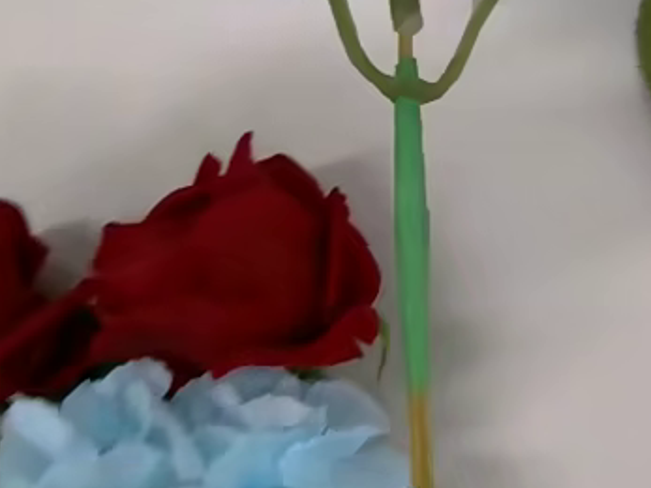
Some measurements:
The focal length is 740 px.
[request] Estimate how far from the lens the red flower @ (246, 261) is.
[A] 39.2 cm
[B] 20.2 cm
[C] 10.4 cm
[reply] B
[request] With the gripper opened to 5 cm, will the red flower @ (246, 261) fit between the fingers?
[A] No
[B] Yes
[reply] A
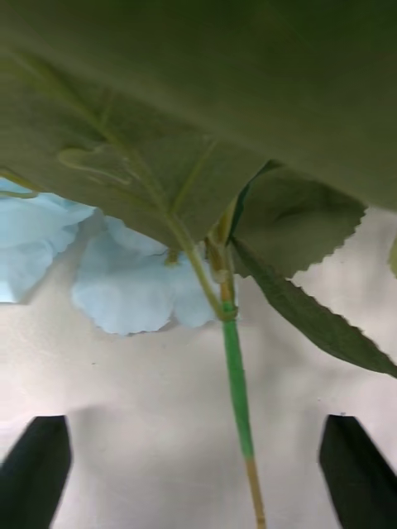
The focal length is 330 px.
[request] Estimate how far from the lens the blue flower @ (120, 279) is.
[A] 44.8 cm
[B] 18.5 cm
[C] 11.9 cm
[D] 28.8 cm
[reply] C
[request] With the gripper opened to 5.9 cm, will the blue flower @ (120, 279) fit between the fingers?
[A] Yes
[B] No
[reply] A
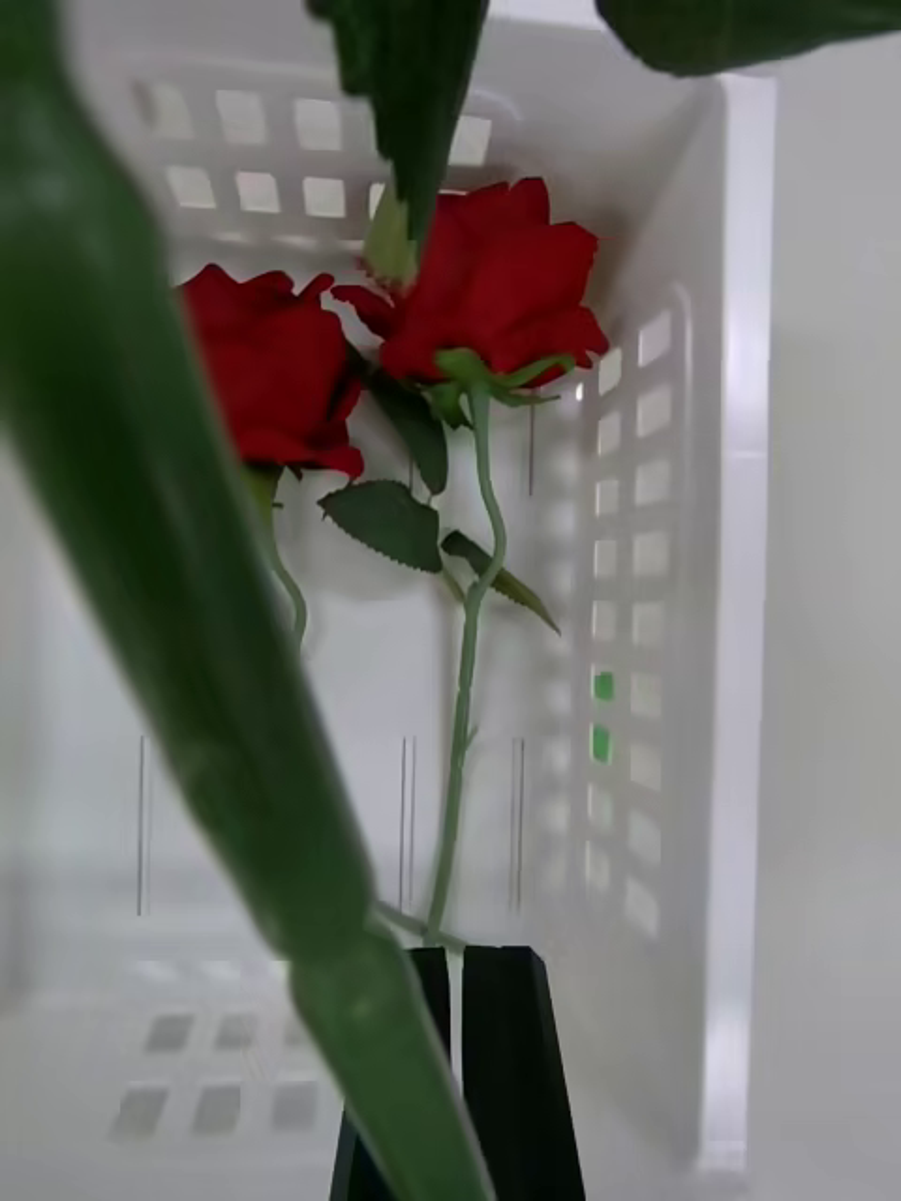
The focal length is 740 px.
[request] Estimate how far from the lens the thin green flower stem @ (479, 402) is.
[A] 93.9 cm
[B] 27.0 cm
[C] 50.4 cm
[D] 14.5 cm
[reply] B
